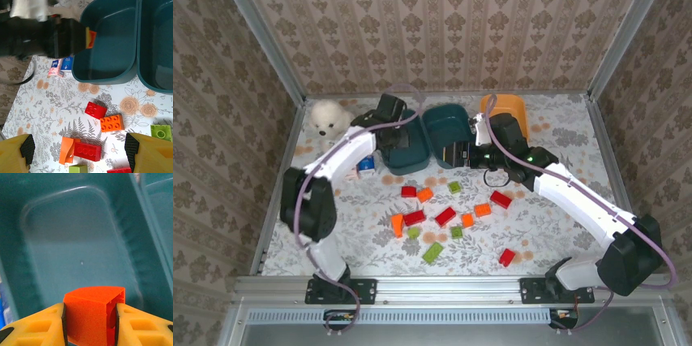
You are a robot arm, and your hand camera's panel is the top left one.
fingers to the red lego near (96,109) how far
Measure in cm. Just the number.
25.5
